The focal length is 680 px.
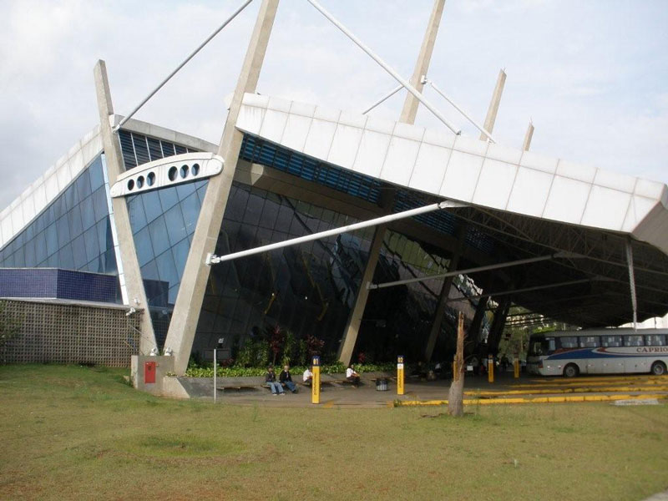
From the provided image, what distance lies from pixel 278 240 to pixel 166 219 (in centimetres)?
525

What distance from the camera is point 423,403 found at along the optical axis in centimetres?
2044

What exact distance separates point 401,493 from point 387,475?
39.4 inches

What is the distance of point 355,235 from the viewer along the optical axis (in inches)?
1309

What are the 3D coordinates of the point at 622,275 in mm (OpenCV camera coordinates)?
(12959, 1107, 30656)

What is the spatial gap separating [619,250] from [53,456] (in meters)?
20.2

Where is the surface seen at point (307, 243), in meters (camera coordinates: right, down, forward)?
(-1.23, -0.33, 31.81)

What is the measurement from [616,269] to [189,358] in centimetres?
1873

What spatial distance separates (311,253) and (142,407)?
16.0 m

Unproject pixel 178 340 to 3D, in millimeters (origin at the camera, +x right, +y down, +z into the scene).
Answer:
(-5669, 3268, 24844)

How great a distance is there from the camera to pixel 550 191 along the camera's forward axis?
1881 cm

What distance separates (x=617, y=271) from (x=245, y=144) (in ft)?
56.9

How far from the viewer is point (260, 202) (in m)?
29.3

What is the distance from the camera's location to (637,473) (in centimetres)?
1052

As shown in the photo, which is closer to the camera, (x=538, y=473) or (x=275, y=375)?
(x=538, y=473)

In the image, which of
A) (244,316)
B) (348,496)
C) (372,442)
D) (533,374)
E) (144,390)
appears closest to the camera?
(348,496)

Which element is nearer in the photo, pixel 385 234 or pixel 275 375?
pixel 275 375

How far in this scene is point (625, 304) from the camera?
50.3 meters

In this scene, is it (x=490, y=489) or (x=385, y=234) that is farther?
(x=385, y=234)

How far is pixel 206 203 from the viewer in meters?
25.3

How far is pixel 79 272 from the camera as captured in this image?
92.0 feet

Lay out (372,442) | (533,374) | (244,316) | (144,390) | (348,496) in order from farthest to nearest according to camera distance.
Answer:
1. (533,374)
2. (244,316)
3. (144,390)
4. (372,442)
5. (348,496)

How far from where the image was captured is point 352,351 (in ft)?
111
